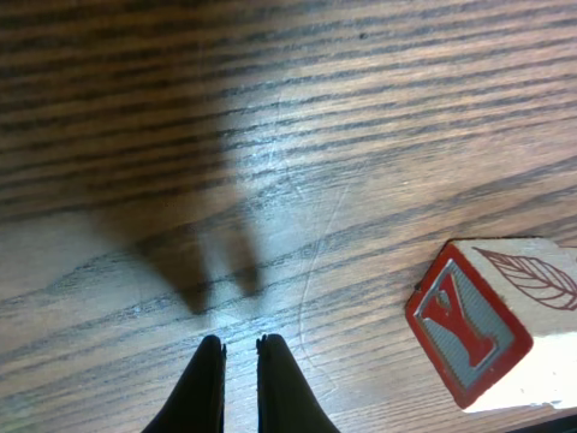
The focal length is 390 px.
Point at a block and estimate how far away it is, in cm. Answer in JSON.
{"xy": [515, 302], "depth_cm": 8.2}
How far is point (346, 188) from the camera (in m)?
0.08
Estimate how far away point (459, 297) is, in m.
0.09
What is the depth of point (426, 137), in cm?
7.5
